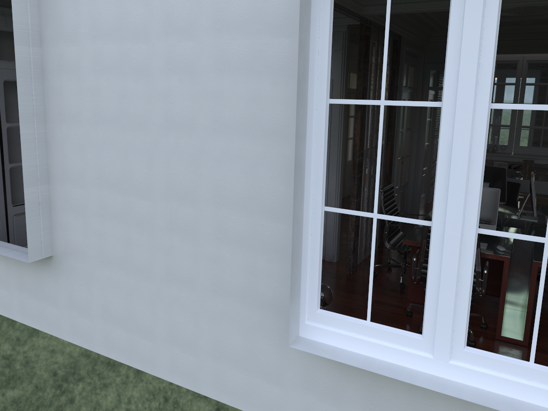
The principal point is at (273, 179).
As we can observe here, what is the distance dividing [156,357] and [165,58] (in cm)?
206

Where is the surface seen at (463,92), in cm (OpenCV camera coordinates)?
(81, -37, 202)

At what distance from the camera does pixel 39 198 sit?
11.8 feet

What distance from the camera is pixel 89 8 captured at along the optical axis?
10.5 ft

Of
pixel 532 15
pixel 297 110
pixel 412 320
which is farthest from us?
pixel 532 15

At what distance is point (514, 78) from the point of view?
718 centimetres

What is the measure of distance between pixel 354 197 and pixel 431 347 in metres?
3.04

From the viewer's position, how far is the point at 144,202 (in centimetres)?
319

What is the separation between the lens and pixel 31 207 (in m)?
3.54

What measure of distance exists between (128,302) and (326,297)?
68.6 inches

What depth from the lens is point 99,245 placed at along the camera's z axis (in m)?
3.47

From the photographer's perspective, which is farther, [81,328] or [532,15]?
[532,15]

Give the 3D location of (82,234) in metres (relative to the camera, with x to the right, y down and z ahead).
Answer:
(-1.44, 0.41, 3.55)

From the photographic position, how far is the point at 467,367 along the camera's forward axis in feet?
7.12

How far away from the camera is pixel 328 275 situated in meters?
5.32

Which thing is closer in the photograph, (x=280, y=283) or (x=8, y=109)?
(x=280, y=283)

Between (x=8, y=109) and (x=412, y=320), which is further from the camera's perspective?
(x=8, y=109)

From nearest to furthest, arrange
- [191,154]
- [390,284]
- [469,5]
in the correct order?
[469,5]
[191,154]
[390,284]

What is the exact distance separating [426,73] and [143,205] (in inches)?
223

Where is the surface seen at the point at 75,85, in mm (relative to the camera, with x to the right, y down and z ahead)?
(-1410, -661, 3362)

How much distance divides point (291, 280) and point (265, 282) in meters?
0.42

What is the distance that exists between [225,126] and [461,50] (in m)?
1.36

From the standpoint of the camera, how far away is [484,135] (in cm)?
201
